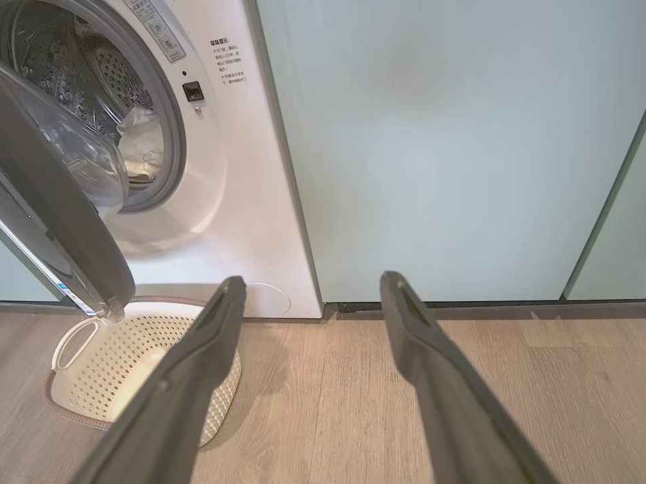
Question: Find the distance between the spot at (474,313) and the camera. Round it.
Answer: 0.65 m

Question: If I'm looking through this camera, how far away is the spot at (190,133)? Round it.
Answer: 0.43 m

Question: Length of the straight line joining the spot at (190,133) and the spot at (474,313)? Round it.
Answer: 0.59 m

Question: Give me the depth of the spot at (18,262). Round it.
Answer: 0.66 m

